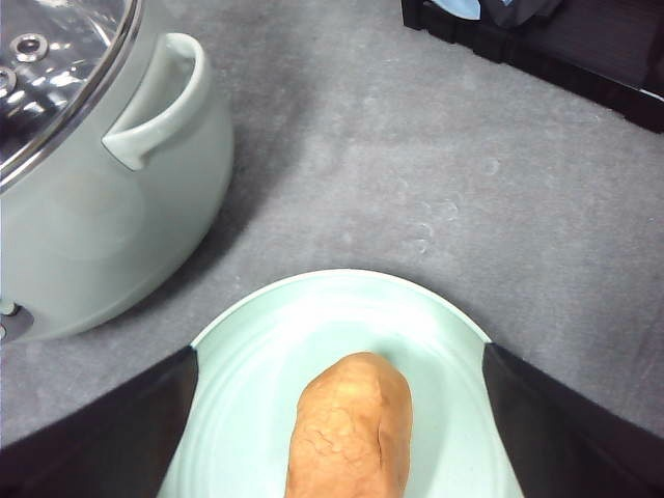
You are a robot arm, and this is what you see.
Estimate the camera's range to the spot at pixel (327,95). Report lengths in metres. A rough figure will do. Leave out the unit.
0.37
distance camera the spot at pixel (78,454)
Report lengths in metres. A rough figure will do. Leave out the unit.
0.08
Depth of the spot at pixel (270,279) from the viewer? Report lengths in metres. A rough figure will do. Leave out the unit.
0.31
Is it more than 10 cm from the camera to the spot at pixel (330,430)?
yes
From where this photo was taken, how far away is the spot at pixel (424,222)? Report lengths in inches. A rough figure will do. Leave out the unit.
12
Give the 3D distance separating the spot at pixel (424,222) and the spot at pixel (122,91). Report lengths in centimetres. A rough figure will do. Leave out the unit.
18
